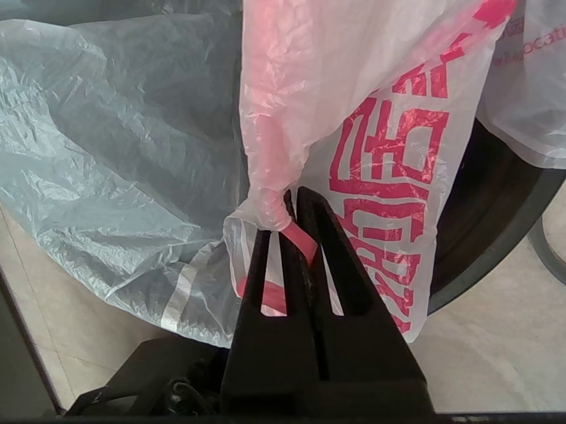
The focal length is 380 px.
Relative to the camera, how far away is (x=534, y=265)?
0.420m

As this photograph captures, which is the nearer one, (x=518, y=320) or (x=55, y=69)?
(x=55, y=69)

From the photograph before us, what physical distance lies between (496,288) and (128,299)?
1.355ft

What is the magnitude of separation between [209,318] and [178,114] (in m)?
0.105

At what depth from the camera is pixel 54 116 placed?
6.31 inches

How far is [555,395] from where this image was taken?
49.6 centimetres

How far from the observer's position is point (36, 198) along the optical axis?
177 millimetres

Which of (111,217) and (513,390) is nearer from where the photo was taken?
(111,217)

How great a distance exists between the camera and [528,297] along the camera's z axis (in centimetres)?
44.0

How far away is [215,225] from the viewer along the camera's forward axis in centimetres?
20.1

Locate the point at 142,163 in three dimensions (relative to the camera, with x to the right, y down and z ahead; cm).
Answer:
(-6.8, -2.3, 18.0)

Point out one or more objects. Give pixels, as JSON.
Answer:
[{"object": "dark bin", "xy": [481, 199]}, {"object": "new bag", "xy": [387, 164]}]

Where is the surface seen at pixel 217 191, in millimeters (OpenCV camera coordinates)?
(-35, -11, 202)

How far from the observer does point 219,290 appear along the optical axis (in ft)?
0.644

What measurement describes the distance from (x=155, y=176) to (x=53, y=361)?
2.893 feet

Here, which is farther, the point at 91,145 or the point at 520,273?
the point at 520,273

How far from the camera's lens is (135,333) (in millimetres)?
690

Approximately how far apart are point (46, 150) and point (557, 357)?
569 millimetres
